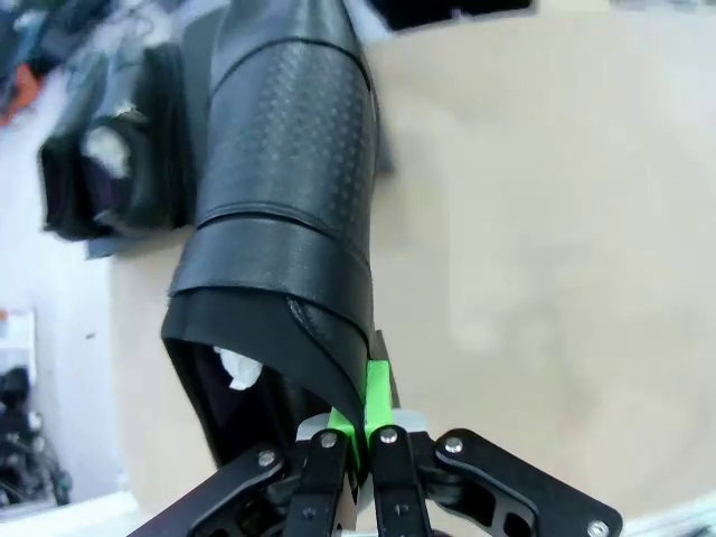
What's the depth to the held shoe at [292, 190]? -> 11.9 centimetres
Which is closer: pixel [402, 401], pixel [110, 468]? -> pixel [402, 401]
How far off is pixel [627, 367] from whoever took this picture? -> 33.7 centimetres
